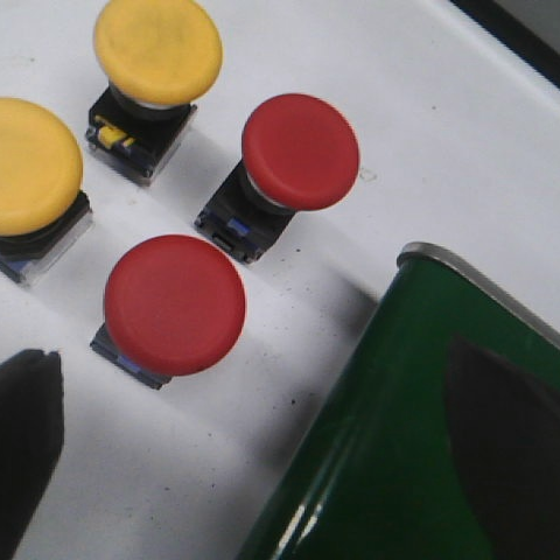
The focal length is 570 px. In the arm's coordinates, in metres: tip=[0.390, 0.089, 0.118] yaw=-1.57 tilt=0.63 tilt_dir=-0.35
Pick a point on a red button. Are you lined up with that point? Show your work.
Red button: pixel (175, 303)
Going straight down, the gripper lands at: (175, 403)
Error right in the picture ~ -0.012 m
Error up in the picture ~ 0.027 m
Picture right, in the arm's axes = (cos(yaw), sin(yaw)) = (cos(-1.57), sin(-1.57)) = (0.001, -1.000)
Picture up, in the arm's axes = (-sin(yaw), cos(yaw)) = (1.000, 0.001)
Move = error right * picture right + error up * picture up = -0.012 * (0.001, -1.000) + 0.027 * (1.000, 0.001) = (0.027, 0.012) m
Target = tip + move = (0.390, 0.089) + (0.027, 0.012) = (0.417, 0.101) m
Length of the move = sqrt(0.027**2 + 0.012**2) = 0.030 m
Lined up (within 0.02 m)? 0.030 >= 0.02, so no
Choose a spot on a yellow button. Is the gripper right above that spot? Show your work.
Yellow button: pixel (4, 163)
Going straight down, the gripper lands at: (175, 403)
Error right in the picture ~ -0.058 m
Error up in the picture ~ 0.061 m
Picture right, in the arm's axes = (cos(yaw), sin(yaw)) = (cos(-1.57), sin(-1.57)) = (0.001, -1.000)
Picture up, in the arm's axes = (-sin(yaw), cos(yaw)) = (1.000, 0.001)
Move = error right * picture right + error up * picture up = -0.058 * (0.001, -1.000) + 0.061 * (1.000, 0.001) = (0.061, 0.058) m
Target = tip + move = (0.390, 0.089) + (0.061, 0.058) = (0.451, 0.147) m
Length of the move = sqrt(0.061**2 + 0.058**2) = 0.084 m
Lined up (within 0.02 m)? 0.084 >= 0.02, so no
